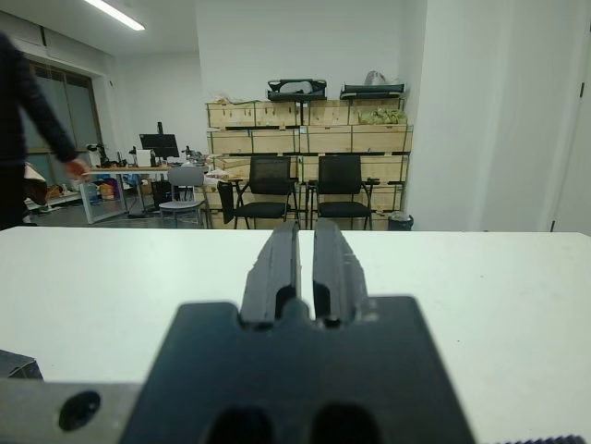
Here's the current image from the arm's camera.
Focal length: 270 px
**Question:** What's the depth to point 356,91? Answer in a sentence.
**Answer:** The range from the camera to point 356,91 is 9.4 feet.

**Question:** Does point 512,125 appear deeper in the image than point 235,105? Yes or no?
**Answer:** no

**Question:** What distance separates point 213,37 from the camera? Answer in a sentence.
**Answer:** The distance between the camera and point 213,37 comes out to 10.2 feet.

**Question:** What's the range from the camera to point 284,177? Answer in a sentence.
**Answer:** Point 284,177 sits 9.1 feet from the camera.

